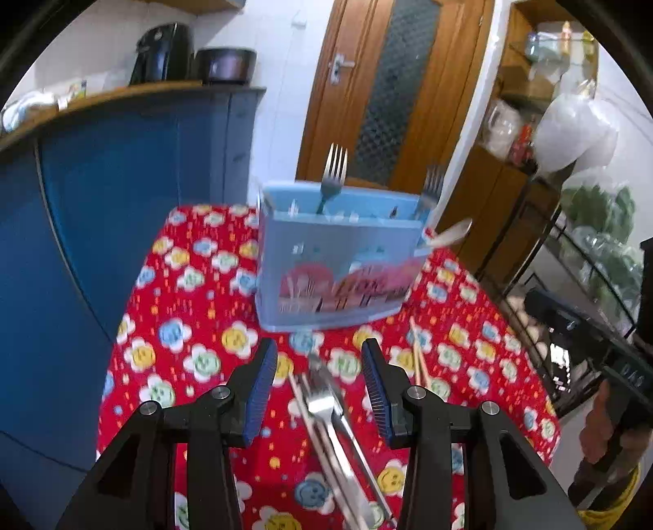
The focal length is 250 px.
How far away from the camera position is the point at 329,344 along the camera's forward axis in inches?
10.89

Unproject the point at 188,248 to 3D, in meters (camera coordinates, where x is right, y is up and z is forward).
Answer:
(-0.202, 0.046, 0.344)

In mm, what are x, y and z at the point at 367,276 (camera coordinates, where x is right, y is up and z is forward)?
(45, 3, 246)

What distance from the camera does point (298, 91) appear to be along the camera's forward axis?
1096 millimetres

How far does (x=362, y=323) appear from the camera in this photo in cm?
30.6

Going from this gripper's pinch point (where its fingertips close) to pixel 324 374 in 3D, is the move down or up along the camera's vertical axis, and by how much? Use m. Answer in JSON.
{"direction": "down", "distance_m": 0.062}

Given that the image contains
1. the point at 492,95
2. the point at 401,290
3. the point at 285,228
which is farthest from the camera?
the point at 492,95

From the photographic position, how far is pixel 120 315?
521 millimetres

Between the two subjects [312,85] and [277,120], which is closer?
[312,85]

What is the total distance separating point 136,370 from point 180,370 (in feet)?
0.172

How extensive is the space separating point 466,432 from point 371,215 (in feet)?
0.828

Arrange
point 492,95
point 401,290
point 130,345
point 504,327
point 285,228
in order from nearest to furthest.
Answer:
point 285,228
point 130,345
point 401,290
point 504,327
point 492,95

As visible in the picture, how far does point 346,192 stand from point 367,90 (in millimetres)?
1235

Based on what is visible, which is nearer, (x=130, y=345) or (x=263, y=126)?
(x=130, y=345)

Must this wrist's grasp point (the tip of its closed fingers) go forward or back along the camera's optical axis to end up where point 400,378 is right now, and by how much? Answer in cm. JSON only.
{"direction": "back", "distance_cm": 4.5}

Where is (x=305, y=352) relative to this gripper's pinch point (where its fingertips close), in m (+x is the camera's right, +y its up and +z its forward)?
(-0.016, -0.043, 0.133)

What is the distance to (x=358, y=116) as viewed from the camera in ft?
3.804

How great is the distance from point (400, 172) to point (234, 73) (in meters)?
1.072

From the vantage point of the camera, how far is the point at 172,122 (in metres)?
0.528

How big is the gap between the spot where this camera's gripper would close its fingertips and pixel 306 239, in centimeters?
9.8

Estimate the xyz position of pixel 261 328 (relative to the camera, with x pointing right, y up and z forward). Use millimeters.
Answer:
(-67, -55, 273)

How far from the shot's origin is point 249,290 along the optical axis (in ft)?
1.019

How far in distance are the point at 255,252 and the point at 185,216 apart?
0.578 ft

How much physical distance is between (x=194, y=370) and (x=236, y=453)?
9.3 cm

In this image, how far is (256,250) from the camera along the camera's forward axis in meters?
0.372

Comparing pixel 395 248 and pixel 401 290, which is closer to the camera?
pixel 395 248

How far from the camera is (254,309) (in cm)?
29.1
